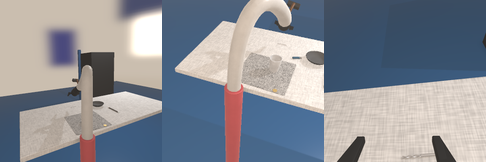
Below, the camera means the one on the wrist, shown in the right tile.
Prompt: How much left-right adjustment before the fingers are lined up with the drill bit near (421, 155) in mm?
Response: right: 34 millimeters

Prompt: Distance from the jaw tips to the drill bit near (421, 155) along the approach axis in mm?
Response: 61 millimeters

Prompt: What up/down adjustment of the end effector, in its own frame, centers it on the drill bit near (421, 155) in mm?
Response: down: 89 millimeters

